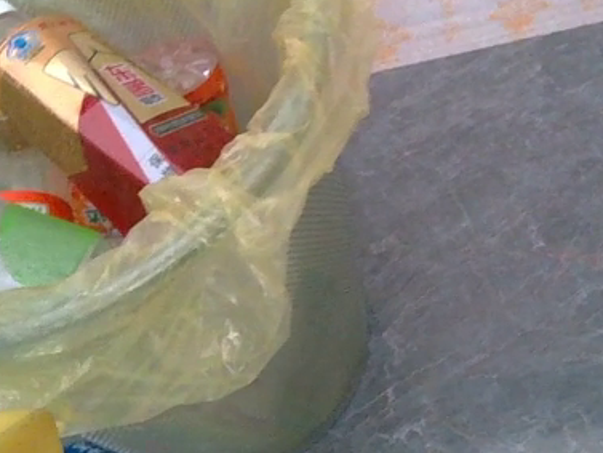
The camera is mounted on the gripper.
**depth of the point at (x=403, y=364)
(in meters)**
It's roughly 0.461 meters from the lens.

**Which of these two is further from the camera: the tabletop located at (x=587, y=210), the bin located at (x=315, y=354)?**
The tabletop sits farther back.

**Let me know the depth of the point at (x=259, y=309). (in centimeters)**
Depth: 22.6 centimeters.

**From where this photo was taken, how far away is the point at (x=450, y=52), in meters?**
About 0.635 meters.

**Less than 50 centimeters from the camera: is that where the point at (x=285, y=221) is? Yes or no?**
yes

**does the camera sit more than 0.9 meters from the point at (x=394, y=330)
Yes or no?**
no

